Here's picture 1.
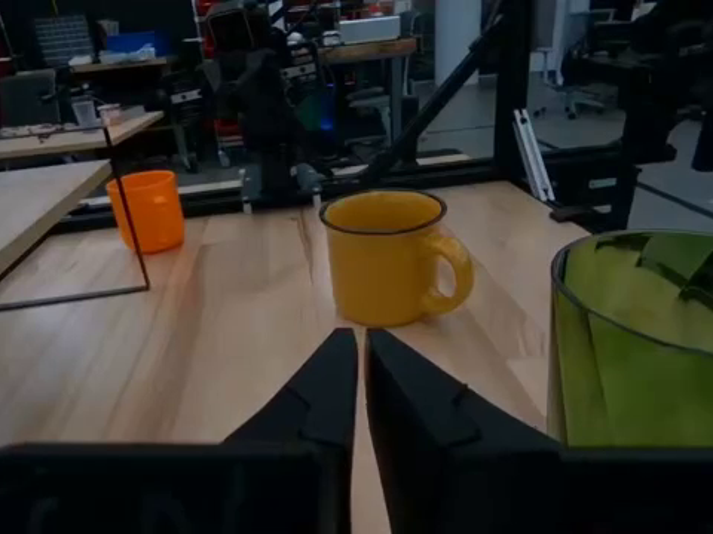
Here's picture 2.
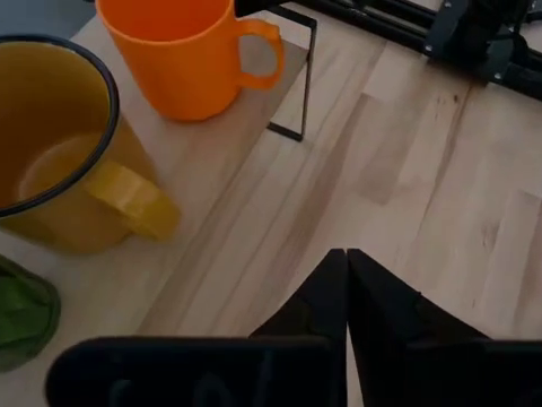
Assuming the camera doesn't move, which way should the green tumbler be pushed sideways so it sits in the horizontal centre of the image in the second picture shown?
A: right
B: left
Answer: A: right
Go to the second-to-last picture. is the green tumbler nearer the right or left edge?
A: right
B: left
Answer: A: right
